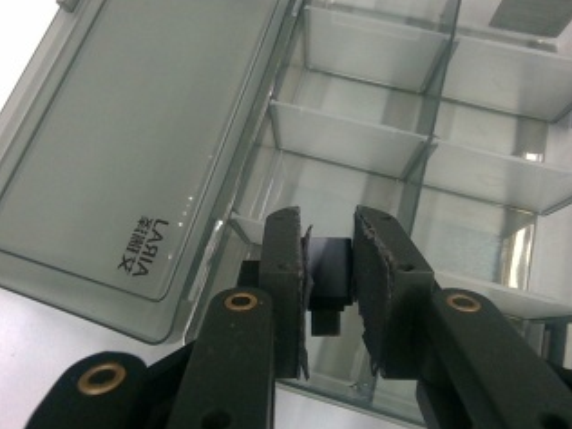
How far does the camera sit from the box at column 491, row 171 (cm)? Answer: 15.4 cm or so.
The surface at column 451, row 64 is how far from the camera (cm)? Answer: Around 17.2 cm.
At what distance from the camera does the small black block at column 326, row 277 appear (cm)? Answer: It's roughly 8.8 cm from the lens.
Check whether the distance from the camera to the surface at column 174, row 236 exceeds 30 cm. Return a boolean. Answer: false
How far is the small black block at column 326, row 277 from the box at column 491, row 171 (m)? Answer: roughly 0.103 m
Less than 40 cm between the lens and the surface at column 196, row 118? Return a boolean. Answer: true
